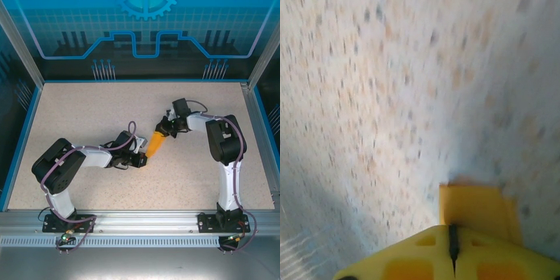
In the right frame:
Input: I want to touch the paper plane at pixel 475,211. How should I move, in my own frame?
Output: To get to the paper plane at pixel 475,211: 0.2 in to the right, 0.6 in up and 0.1 in back.
